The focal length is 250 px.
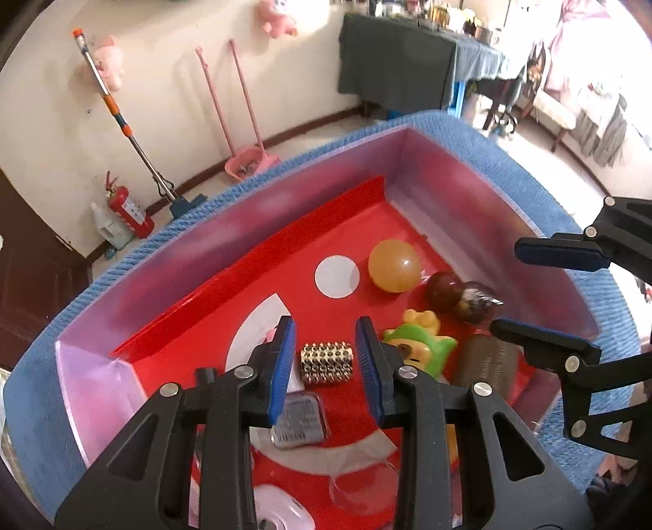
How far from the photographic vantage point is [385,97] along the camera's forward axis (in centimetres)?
106.7

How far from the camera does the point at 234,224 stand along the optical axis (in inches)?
5.50

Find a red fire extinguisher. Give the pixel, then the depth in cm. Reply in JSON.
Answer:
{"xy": [128, 210], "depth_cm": 89.5}

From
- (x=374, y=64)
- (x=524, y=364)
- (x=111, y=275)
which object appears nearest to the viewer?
(x=524, y=364)

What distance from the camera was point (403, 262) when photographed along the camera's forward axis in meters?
0.16

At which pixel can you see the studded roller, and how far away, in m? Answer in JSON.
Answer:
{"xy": [326, 361], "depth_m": 0.135}

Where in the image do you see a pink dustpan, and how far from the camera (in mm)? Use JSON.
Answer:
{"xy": [248, 161], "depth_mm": 1195}

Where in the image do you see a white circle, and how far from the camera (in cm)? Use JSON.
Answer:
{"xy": [338, 277], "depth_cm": 17.8}

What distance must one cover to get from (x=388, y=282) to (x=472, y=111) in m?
2.00

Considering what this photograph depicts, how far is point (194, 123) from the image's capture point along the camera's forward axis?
0.92m

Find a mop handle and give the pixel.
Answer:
[122,122]

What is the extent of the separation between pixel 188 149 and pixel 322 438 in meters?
1.28

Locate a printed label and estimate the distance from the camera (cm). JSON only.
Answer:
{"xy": [300, 416], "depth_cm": 12.1}

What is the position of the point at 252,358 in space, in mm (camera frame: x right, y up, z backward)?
(-27, -37, -87)

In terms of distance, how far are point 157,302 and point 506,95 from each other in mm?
2224

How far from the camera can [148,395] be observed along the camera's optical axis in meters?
0.14

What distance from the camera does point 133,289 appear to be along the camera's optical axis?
118 millimetres

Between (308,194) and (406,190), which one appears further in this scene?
(406,190)

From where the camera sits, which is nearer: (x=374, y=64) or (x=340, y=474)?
(x=340, y=474)

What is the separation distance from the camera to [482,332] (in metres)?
0.15

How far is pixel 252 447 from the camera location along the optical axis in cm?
12.6

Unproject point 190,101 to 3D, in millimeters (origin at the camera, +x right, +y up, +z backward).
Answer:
(-582, 694, -822)

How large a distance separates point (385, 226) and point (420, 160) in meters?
0.06
